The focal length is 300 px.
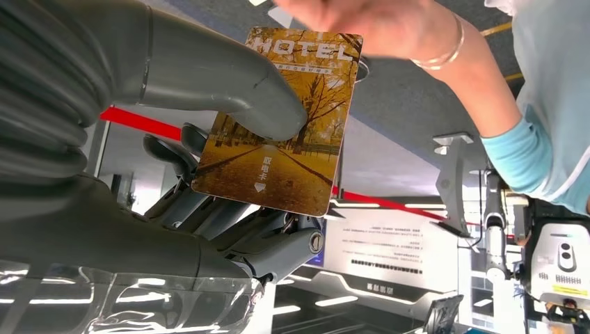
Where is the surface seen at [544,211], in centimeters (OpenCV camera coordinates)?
(123.5, 20.4, 146.3)

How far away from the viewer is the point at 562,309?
136.9cm

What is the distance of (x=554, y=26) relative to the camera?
0.507 m

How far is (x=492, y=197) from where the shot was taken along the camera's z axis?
5.550ft

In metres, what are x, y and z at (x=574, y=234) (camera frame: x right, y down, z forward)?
(1.279, 0.290, 1.355)

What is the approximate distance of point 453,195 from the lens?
291.9 cm

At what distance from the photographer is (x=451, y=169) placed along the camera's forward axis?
2.993m

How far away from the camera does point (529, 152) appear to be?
515mm

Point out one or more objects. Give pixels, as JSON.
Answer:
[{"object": "key card", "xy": [319, 149]}]

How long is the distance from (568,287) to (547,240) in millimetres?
209

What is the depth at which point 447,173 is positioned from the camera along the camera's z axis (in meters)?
3.018

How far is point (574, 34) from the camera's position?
0.480 m
